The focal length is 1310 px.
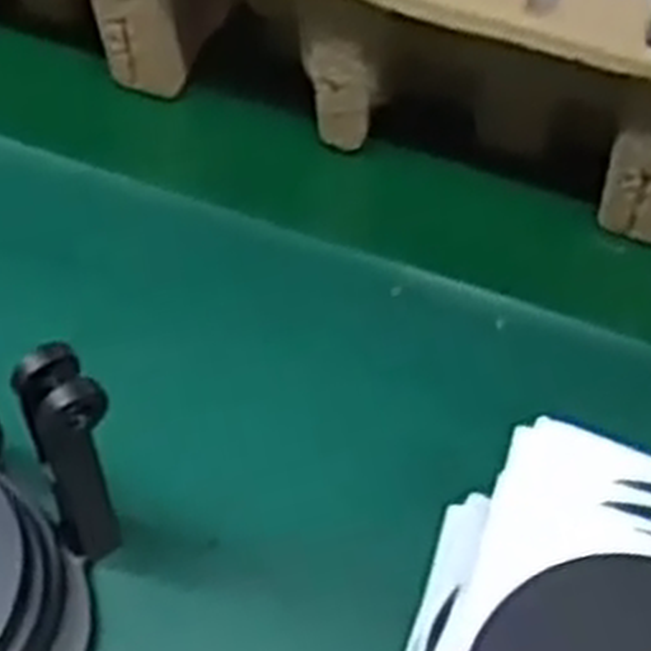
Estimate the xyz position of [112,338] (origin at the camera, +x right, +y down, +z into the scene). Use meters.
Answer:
(-0.087, 0.005, 0.533)

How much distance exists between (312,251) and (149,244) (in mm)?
70

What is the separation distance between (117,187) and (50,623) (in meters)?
0.21

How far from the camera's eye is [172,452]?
0.50m

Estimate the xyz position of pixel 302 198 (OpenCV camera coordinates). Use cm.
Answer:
(-1.1, -5.7, 60.0)

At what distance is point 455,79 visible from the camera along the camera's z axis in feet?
1.83

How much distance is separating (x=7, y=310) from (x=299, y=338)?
125mm

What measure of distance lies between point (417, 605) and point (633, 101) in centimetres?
20.4

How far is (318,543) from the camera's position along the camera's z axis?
1.543ft

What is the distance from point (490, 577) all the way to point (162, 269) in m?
0.22

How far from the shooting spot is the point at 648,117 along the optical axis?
1.645 feet

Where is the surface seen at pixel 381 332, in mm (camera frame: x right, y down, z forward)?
(21, 3, 515)

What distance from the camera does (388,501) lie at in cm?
47.6

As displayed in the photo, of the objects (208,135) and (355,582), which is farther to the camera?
(208,135)

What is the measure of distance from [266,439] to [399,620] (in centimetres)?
9.2

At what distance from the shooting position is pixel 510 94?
1.812 ft

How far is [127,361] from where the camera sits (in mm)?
528

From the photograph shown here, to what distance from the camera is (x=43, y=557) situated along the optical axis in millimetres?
443

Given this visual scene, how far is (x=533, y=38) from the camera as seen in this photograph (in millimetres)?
474

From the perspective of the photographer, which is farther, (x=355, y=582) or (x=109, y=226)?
(x=109, y=226)
